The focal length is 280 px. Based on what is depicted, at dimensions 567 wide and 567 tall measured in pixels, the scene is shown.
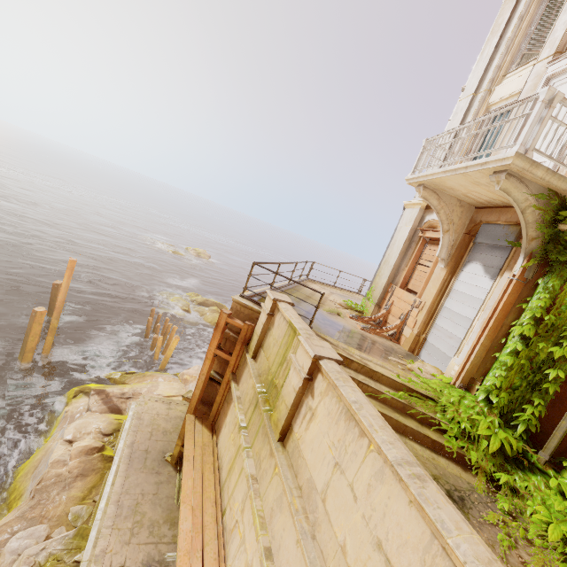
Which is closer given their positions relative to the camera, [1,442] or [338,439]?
[338,439]

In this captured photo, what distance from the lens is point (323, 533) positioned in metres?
3.06

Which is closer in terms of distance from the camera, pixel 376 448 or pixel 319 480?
pixel 376 448

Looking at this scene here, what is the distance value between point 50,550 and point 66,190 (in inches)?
3346

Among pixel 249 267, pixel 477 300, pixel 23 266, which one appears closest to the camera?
pixel 477 300

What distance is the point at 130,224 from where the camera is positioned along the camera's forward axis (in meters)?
59.3

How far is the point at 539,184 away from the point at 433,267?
387 centimetres

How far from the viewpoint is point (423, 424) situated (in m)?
5.40

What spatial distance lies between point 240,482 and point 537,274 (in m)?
7.00

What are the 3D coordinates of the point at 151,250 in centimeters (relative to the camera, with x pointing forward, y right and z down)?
(4506, -2091, -528)

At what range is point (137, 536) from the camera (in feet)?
20.0

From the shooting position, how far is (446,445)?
16.3ft

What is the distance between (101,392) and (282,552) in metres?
11.2

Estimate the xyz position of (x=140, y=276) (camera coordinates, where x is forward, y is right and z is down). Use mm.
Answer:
(32219, -16260, -755)

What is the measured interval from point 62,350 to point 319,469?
60.5 feet

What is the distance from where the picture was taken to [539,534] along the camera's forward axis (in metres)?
3.99

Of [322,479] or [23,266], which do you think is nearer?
[322,479]

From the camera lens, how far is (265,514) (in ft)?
13.2

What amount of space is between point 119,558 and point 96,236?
44.9 metres

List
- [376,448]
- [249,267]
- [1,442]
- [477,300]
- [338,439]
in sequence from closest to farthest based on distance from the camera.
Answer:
1. [376,448]
2. [338,439]
3. [477,300]
4. [1,442]
5. [249,267]

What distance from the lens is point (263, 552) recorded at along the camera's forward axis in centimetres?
359

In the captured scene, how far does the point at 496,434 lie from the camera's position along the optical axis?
16.7 ft

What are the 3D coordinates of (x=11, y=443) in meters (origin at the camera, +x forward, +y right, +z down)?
(10.60, -10.15, 5.98)
